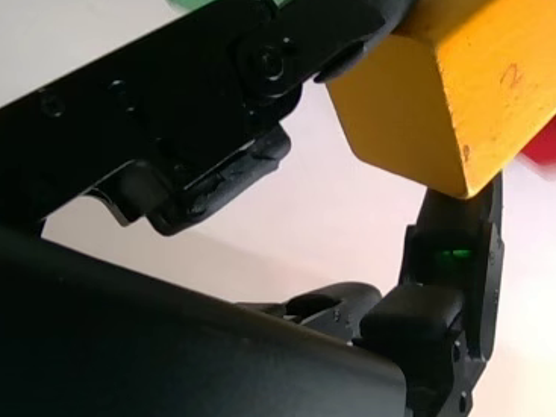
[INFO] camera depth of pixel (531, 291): 61.3 centimeters
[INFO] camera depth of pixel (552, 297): 61.6 centimeters
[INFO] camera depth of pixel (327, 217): 57.4 centimeters
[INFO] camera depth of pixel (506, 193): 42.0 centimeters
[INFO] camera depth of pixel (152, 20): 34.5 centimeters
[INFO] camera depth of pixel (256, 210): 61.7 centimeters
